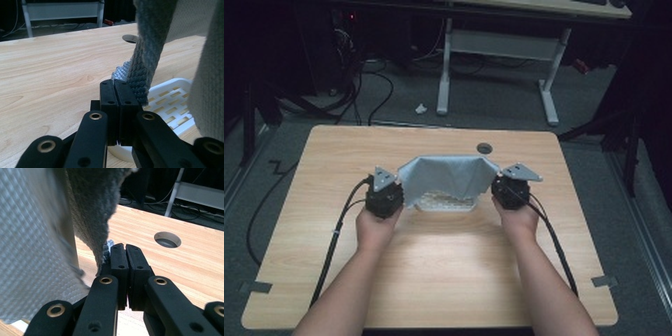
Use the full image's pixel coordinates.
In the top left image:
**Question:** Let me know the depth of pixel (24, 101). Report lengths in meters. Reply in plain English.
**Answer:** Seen from the camera, pixel (24, 101) lies at a depth of 0.19 meters.

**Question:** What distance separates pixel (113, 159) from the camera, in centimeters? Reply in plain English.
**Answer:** Measured from the camera, pixel (113, 159) is 16 centimeters away.

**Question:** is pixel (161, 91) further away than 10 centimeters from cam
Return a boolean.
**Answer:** True

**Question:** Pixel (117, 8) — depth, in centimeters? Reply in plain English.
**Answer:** Measured from the camera, pixel (117, 8) is 213 centimeters away.

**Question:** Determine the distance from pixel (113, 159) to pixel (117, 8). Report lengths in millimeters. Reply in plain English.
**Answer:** A straight line from pixel (113, 159) to pixel (117, 8) would be 2275 millimeters long.

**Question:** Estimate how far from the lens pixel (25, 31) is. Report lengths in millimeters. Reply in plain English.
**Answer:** Seen from the camera, pixel (25, 31) lies at a depth of 1627 millimeters.

